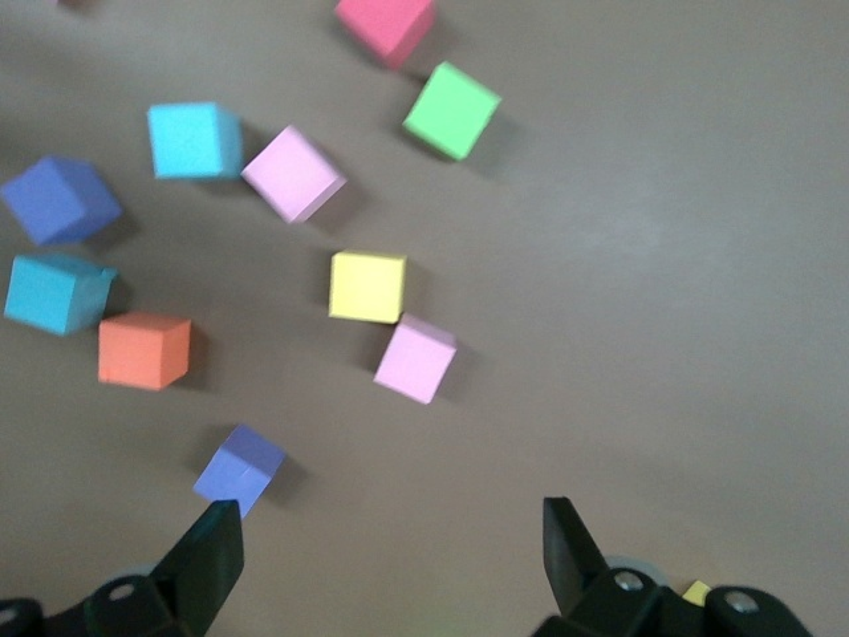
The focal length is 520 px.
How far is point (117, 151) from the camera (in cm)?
52.0
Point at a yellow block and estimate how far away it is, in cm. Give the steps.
Location: (366, 279)
Edge pixels: (330, 284), (401, 289)
Span in pixels = √((401 - 330)² + (289 - 284)²) = 71 px
Actual span ≈ 6.8 cm
Depth = focal length · actual span / span in pixels = 520 · 6.8 / 71 = 49.8 cm
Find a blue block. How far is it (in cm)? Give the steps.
Location: (60, 199)
Edge pixels: (22, 226), (97, 176)
Span in pixels = √((97 - 22)² + (226 - 176)²) = 90 px
Actual span ≈ 8.2 cm
Depth = focal length · actual span / span in pixels = 520 · 8.2 / 90 = 47.4 cm
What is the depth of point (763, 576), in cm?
60.7
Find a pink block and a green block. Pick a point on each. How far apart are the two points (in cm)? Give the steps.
Pink block: at (289, 173), depth ≈ 46.4 cm
Green block: at (453, 112), depth ≈ 45.1 cm
Offset in the image plane ≈ 15.5 cm
Depth offset = 46.4 - 45.1 = 1.3 cm
Total distance = √(offset in the image plane² + depth offset²) = √(15.5² + 1.3²) = 15.6 cm
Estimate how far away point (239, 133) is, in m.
0.512
